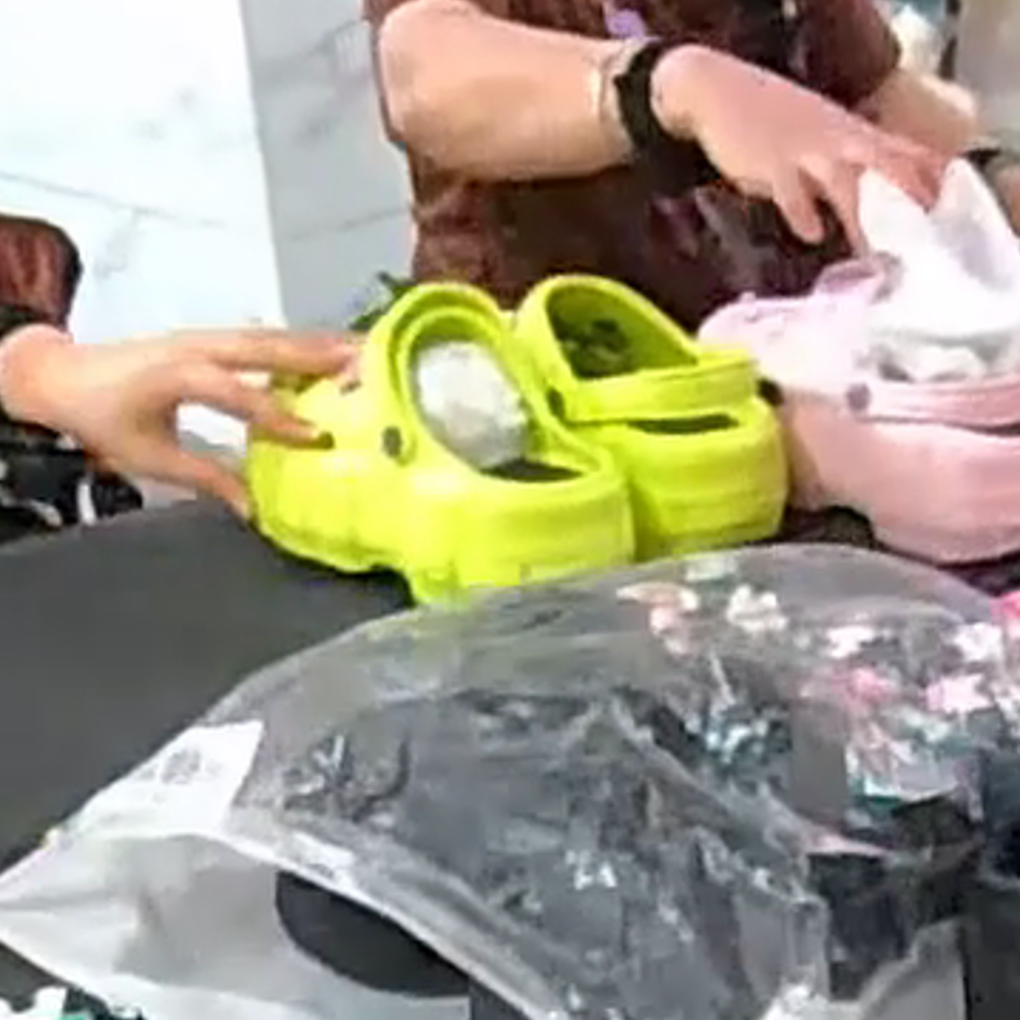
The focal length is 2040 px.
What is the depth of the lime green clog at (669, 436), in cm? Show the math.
Edge pixels: (588, 276), (746, 545)
Physical span ≈ 16.3 cm
Span in the image = √((746 − 588)² + (545 − 276)²) = 312 px
Depth = focal length × physical span ÷ span in the image = 2040 × 16.3 ÷ 312 = 106.6 cm
